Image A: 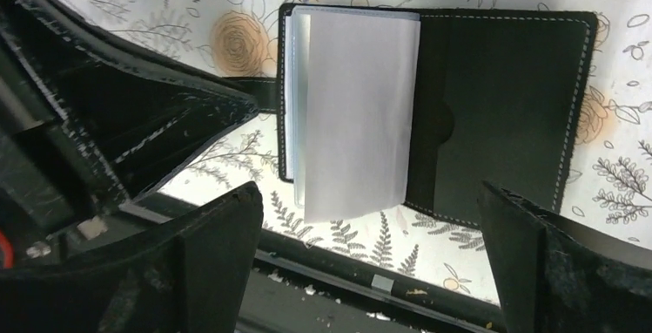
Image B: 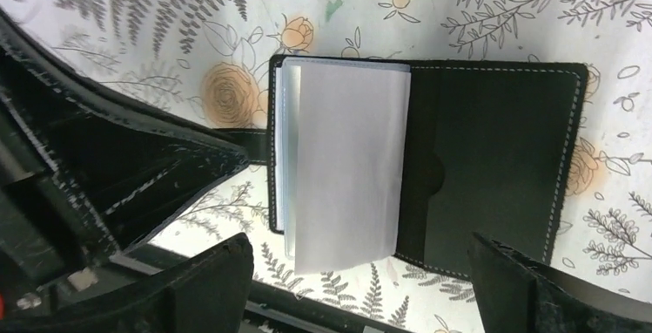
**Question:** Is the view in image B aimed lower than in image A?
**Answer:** No.

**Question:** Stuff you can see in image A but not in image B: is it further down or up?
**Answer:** Down.

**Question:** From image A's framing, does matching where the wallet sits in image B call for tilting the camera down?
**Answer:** No.

